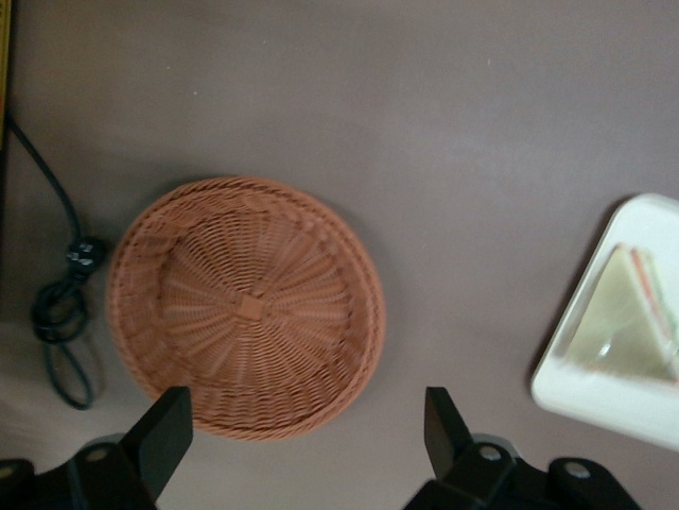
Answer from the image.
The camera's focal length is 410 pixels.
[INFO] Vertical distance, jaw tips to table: 30.7 centimeters
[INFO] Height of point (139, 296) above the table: 3.2 centimeters
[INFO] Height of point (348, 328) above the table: 2.0 centimeters
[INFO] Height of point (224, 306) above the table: 1.5 centimeters
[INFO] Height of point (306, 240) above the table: 1.6 centimeters
